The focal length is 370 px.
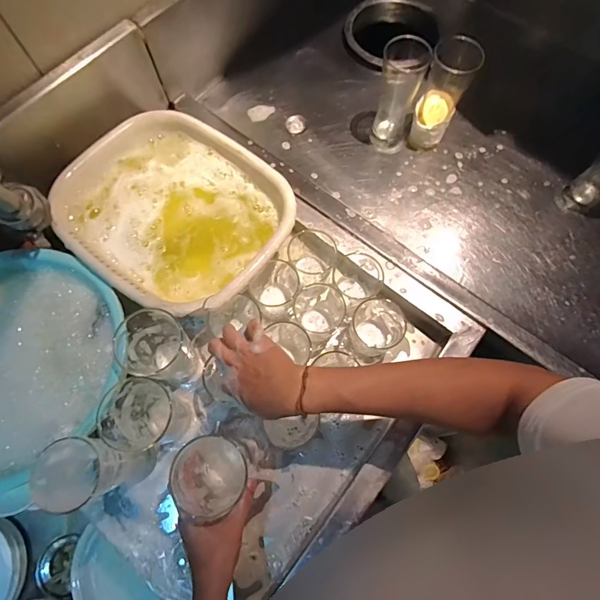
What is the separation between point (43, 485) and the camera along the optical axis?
1.317ft

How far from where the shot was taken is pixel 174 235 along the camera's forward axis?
585 millimetres

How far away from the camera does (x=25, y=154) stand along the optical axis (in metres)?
0.568

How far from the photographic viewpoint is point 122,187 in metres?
0.607

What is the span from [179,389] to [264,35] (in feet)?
2.657

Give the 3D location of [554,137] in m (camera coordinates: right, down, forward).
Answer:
(0.710, -0.453, 1.041)

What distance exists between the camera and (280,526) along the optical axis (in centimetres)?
53.1

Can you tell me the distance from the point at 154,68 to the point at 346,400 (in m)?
0.648

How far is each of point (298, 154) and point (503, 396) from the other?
0.570m

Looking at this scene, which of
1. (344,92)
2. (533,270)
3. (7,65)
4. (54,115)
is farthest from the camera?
(344,92)

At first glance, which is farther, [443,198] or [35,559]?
[35,559]

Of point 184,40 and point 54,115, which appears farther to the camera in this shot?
point 184,40

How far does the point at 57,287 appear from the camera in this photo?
0.559 meters

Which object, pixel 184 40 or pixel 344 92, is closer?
pixel 184 40

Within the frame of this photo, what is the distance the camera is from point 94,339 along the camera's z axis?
0.528 metres

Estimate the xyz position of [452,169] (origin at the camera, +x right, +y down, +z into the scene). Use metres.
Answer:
(0.291, -0.250, 0.712)

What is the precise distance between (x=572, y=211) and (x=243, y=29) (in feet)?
2.469

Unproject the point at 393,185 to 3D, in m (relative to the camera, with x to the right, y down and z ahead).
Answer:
(0.176, -0.217, 0.704)

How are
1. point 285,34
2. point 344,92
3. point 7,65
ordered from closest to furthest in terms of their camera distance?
1. point 7,65
2. point 344,92
3. point 285,34

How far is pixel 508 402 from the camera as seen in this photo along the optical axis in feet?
1.104

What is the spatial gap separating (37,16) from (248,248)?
42.8 centimetres

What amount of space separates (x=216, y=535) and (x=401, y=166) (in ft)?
2.196

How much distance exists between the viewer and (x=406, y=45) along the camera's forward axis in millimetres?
592
